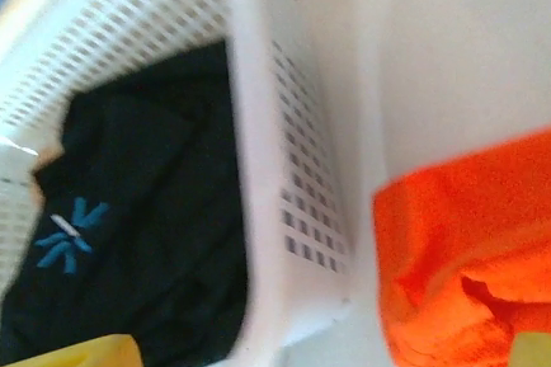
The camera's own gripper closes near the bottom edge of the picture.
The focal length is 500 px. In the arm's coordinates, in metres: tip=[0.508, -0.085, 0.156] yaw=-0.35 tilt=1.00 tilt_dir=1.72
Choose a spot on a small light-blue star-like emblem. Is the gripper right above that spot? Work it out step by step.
Small light-blue star-like emblem: pixel (69, 239)
Going straight down, the gripper lands at: (502, 362)
Error right in the image ≈ -0.247 m
Error up in the image ≈ 0.077 m
Image right, in the arm's axes = (cos(yaw), sin(yaw)) = (cos(-0.35), sin(-0.35)) = (0.939, -0.343)
Image up, in the arm's axes = (-sin(yaw), cos(yaw)) = (0.343, 0.939)
Move = error right · image right + error up · image up = -0.247 · (0.939, -0.343) + 0.077 · (0.343, 0.939) = (-0.206, 0.157) m
Target = tip + move = (0.508, -0.085) + (-0.206, 0.157) = (0.302, 0.072) m
Distance to move = √((-0.206)² + 0.157²) = 0.259 m
Lined up (within 0.02 m)? 0.259 ≥ 0.02, so no
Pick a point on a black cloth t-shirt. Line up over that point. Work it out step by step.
Black cloth t-shirt: pixel (169, 196)
Going straight down, the gripper lands at: (502, 362)
Error right in the image ≈ -0.174 m
Error up in the image ≈ 0.094 m
Image right, in the arm's axes = (cos(yaw), sin(yaw)) = (cos(-0.35), sin(-0.35)) = (0.939, -0.343)
Image up, in the arm's axes = (-sin(yaw), cos(yaw)) = (0.343, 0.939)
Move = error right · image right + error up · image up = -0.174 · (0.939, -0.343) + 0.094 · (0.343, 0.939) = (-0.131, 0.148) m
Target = tip + move = (0.508, -0.085) + (-0.131, 0.148) = (0.377, 0.063) m
Distance to move = √((-0.131)² + 0.148²) = 0.198 m
Already lined up (within 0.02 m)? 0.198 ≥ 0.02, so no
